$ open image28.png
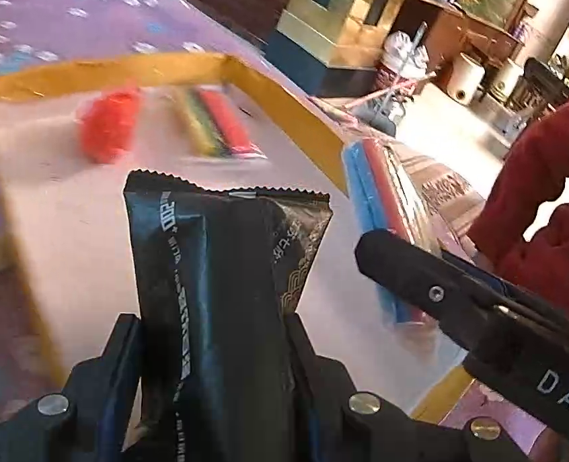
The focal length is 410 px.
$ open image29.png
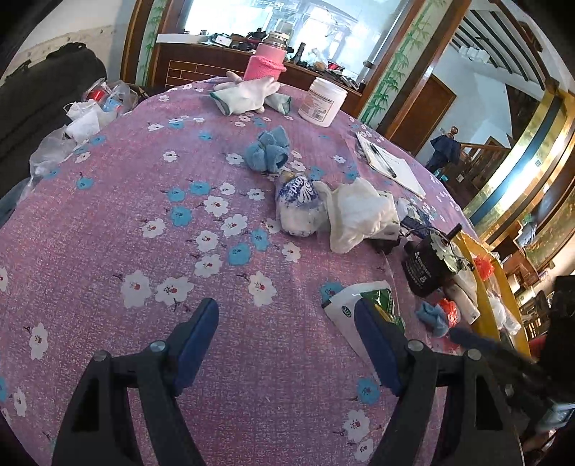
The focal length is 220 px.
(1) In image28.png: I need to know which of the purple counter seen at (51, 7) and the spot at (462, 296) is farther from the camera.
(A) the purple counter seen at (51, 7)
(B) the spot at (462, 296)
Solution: A
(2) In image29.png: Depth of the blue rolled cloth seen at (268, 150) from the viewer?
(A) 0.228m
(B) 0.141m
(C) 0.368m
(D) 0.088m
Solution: A
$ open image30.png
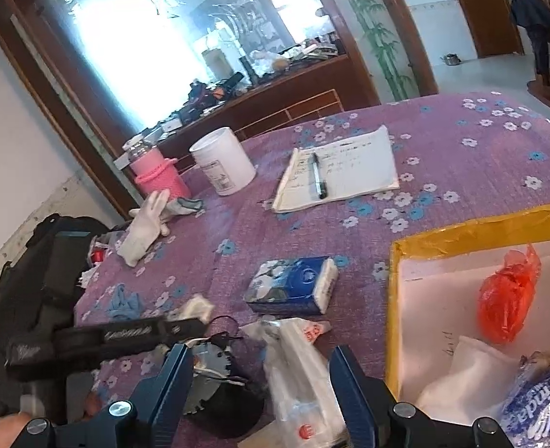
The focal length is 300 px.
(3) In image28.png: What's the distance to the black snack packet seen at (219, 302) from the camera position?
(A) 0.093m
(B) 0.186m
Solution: A
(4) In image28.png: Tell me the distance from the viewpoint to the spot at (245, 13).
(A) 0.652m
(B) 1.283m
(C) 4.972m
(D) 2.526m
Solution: D
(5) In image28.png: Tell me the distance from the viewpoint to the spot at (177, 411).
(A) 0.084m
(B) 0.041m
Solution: A
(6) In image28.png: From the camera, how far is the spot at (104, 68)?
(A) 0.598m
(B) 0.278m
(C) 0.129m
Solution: B
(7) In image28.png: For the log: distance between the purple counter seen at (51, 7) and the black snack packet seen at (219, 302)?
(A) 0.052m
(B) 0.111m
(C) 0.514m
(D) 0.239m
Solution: C
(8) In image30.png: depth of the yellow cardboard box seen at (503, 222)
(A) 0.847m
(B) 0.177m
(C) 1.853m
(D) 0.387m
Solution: B
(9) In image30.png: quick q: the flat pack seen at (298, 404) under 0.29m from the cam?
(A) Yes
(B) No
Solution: A
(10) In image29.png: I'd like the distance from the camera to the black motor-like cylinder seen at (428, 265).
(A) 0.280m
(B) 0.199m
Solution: B
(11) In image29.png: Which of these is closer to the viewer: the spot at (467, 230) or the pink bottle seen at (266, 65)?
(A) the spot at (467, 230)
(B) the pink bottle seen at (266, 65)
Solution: B
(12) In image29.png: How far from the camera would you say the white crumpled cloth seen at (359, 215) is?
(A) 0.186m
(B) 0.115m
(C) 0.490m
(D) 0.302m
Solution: A
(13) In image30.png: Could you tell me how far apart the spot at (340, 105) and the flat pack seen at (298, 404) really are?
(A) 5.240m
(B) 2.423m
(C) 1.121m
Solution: C
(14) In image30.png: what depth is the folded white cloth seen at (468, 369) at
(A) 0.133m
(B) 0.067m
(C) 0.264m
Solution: A
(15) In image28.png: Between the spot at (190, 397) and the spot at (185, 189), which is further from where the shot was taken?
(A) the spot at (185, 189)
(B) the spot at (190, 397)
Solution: A
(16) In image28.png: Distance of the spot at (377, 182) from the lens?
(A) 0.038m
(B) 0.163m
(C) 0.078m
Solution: B
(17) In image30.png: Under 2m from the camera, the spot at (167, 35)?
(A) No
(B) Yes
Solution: B
